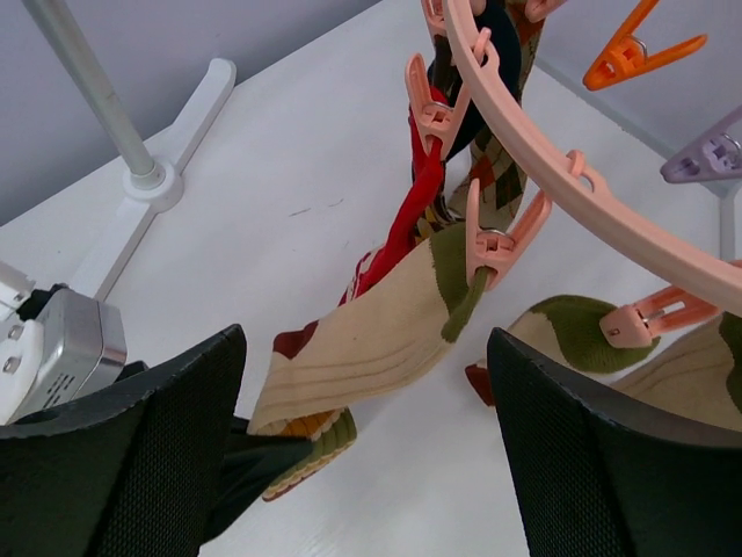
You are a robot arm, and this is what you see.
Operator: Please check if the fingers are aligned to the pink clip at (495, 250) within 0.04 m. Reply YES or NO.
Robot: NO
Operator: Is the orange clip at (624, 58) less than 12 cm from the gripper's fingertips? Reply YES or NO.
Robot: NO
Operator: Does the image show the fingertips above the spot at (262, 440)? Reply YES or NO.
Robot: YES
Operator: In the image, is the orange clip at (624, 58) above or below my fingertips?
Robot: above
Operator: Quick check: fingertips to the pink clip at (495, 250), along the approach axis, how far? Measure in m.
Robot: 0.054
